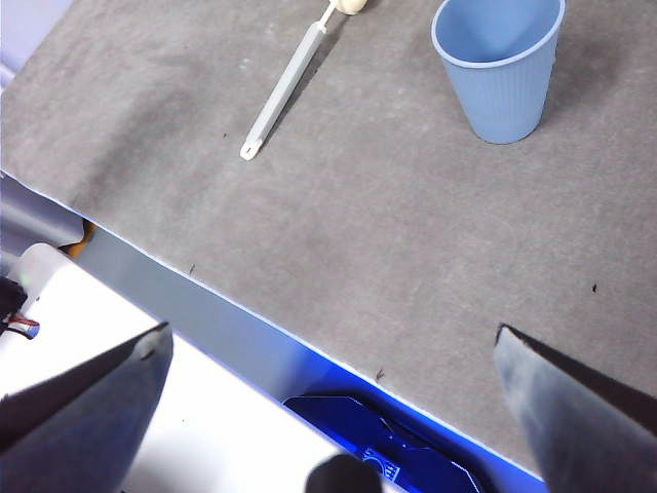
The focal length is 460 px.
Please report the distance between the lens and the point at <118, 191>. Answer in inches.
21.4 inches.

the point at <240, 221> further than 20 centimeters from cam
Yes.

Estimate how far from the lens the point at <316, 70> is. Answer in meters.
0.501 meters.

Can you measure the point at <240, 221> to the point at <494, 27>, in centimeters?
27.7 centimeters.

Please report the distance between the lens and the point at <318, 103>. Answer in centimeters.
48.1 centimeters.

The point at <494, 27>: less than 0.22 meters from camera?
No.

